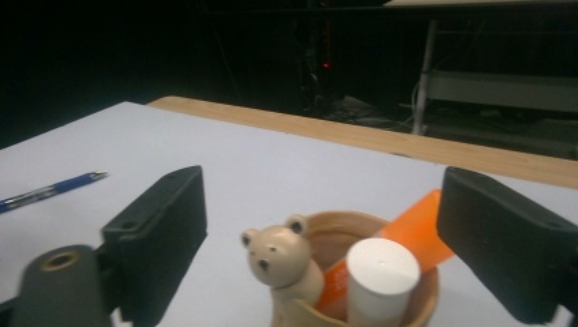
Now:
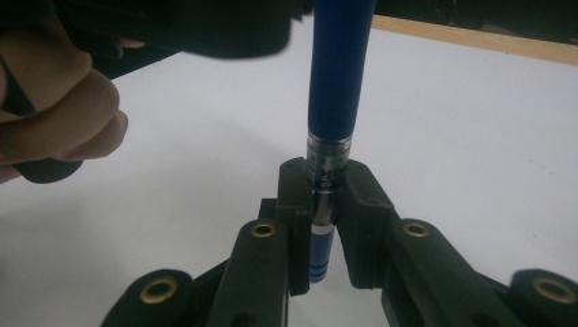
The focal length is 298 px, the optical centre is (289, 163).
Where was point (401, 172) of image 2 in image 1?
hidden
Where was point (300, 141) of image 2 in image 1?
[96, 227]
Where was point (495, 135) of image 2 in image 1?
[254, 201]
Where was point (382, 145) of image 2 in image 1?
hidden
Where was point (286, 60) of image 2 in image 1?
[114, 150]
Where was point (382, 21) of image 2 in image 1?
[215, 108]
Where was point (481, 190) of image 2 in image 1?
[227, 248]
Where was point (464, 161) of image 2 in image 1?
[223, 226]
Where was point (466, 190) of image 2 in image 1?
[216, 250]
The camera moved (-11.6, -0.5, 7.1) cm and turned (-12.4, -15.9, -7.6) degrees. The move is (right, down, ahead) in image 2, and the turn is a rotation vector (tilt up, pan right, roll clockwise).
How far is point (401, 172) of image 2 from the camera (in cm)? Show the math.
Match in image 1: hidden, so can't triangulate
Depth by eye ≈ 22.2 cm
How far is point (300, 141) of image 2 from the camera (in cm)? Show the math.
Match in image 1: (96, 227)
Lens distortion: small
Corrected for the turn = (96, 227) rotated by (12.4, 15.9, 7.6) degrees = (198, 140)
Disparity in x = 198 - 300 = -102 px
Pixels from centre = 198 - 289 = -91 px
Depth = (focal length * move right - pixels from centre * move ahead) / disparity = (298 * (-11.6) - (-91) * 7.1) / (-102) = (-3456.8 - (-646.1)) / (-102) = -2810.7 / (-102) = 27.6 cm
